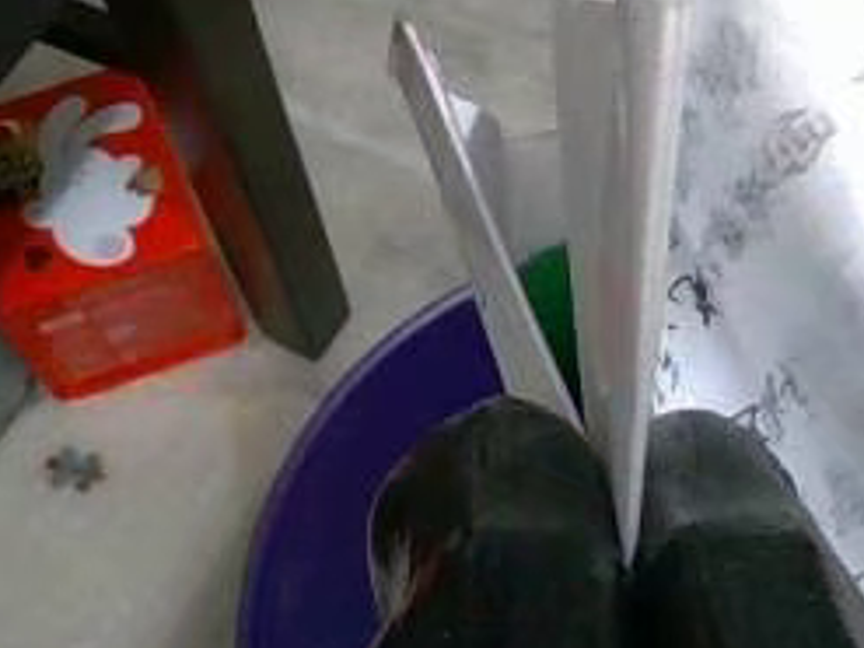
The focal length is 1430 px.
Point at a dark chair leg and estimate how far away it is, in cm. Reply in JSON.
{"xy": [180, 8], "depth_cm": 51.9}
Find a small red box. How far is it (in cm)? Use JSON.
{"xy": [103, 271], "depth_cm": 71.6}
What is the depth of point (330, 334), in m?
0.810
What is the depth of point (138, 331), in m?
0.768
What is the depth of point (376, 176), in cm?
84.9
